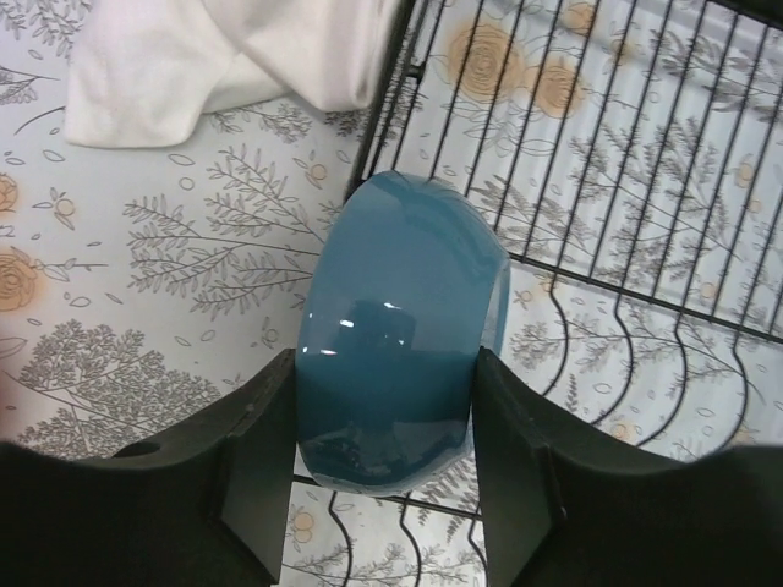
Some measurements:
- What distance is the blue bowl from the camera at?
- Around 0.125 meters.
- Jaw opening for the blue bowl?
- Maybe 0.046 meters.
